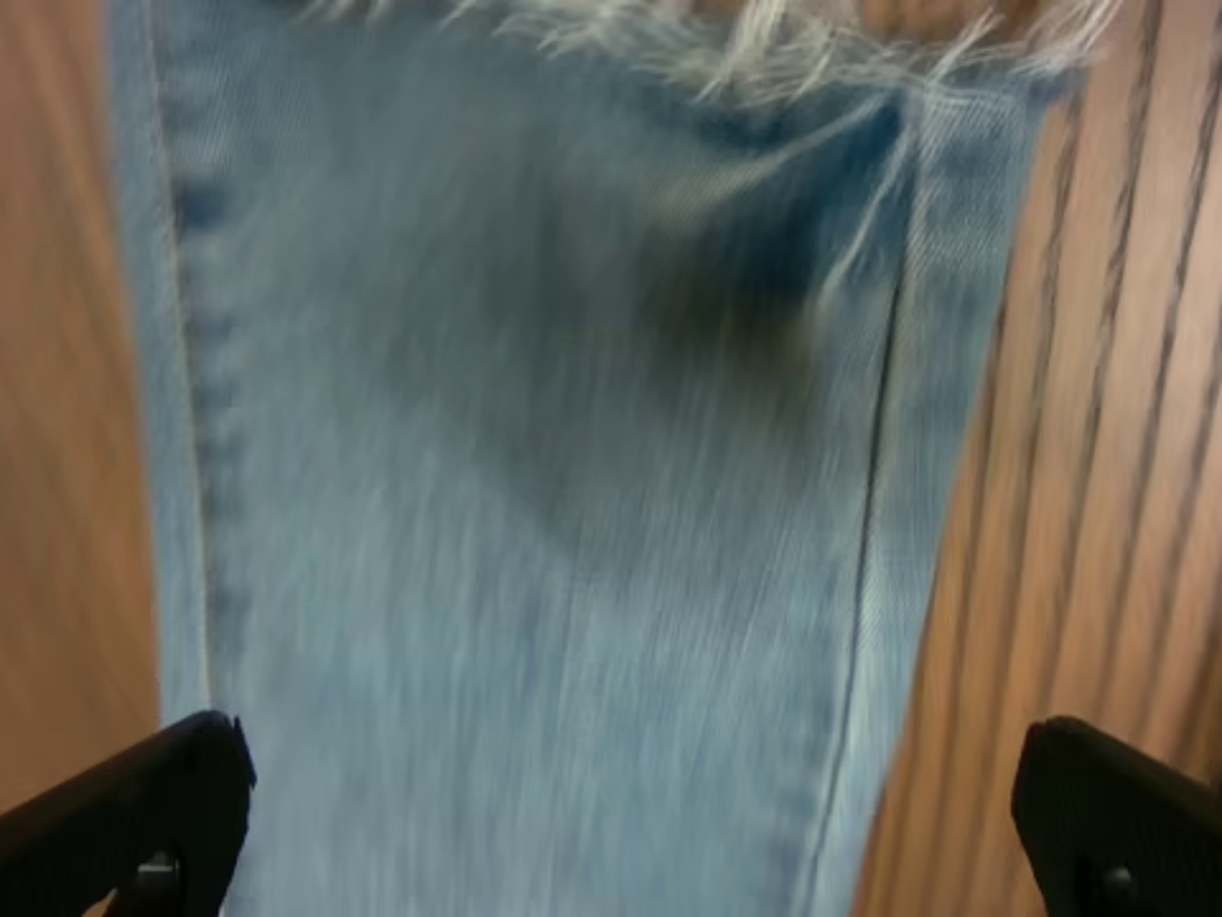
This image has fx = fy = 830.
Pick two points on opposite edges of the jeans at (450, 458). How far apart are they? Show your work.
Real span: about 14.5 cm
Edges: (148, 458), (955, 458)
Apparent span = 955 - 148 = 807 px
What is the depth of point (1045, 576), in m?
0.14
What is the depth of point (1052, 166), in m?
0.11
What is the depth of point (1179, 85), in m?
0.10
